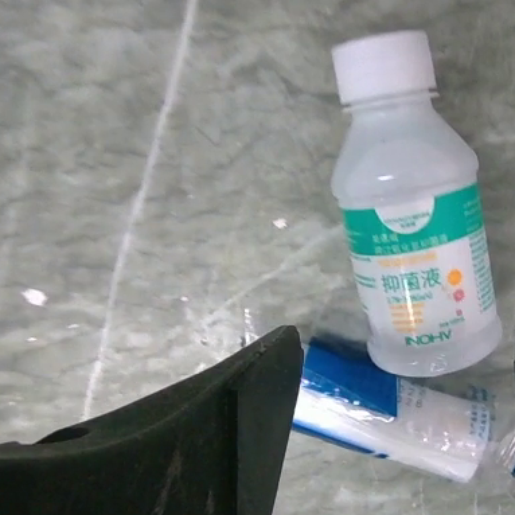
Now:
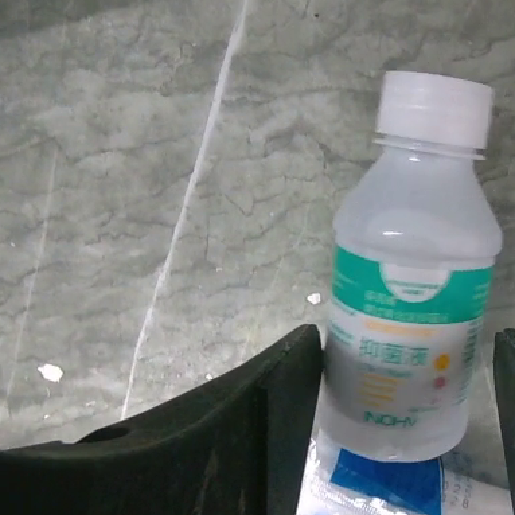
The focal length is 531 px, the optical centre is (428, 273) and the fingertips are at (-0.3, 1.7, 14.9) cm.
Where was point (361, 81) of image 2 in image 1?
[318, 19]
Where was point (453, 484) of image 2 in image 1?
[408, 388]
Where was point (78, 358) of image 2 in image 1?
[60, 283]
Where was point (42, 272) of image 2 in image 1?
[23, 201]
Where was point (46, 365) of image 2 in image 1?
[30, 290]
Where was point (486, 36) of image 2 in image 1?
out of view
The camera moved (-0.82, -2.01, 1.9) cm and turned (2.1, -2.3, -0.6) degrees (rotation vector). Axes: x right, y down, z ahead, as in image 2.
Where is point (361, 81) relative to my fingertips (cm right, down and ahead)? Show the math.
Same point in image 1: (318, 19)
Lens distortion: small
With the camera's turn undone = (318, 19) rotated by (-2.1, 2.3, 0.6) degrees = (344, 43)
Parallax in y = 43 − 81 = -38 px
Pixels from centre = 43 − 273 = -230 px
Depth = (focal length × move down − pixels from centre × move ahead) / parallax = (531 × (-2.01) − (-230) × 1.9) / (-38) = (-1067.31 − (-437)) / (-38) = -630.31 / (-38) = 16.6 cm
Right of the camera = (x − centre x) × depth / focal length = (361 − 428) × 16.6 / 531 = -2.1 cm
Down from the camera = (y − centre y) × depth / focal length = (81 − 273) × 16.6 / 531 = -6.0 cm
Offset = (right, down, depth) − fingertips = (-2.1, -6.0, 16.6) − (-0.3, 1.7, 14.9) = (-1.8, -7.7, 1.7) cm
Between the fingers? no
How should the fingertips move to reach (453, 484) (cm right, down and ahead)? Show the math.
Same point in image 1: (408, 388)
Lens distortion: small
With the camera's turn undone = (408, 388) rotated by (-2.1, 2.3, 0.6) degrees = (428, 408)
Parallax in y = 408 − 484 = -76 px
Pixels from centre = 408 − 273 = 135 px
Depth = (focal length × move down − pixels from centre × move ahead) / parallax = (531 × (-2.01) − 135 × 1.9) / (-76) = (-1067.31 − 256.5) / (-76) = -1323.81 / (-76) = 17.4 cm
Right of the camera = (x − centre x) × depth / focal length = (453 − 428) × 17.4 / 531 = 0.8 cm
Down from the camera = (y − centre y) × depth / focal length = (484 − 273) × 17.4 / 531 = 6.9 cm
Offset = (right, down, depth) − fingertips = (0.8, 6.9, 17.4) − (-0.3, 1.7, 14.9) = (1.1, 5.2, 2.5) cm
Between the fingers? no
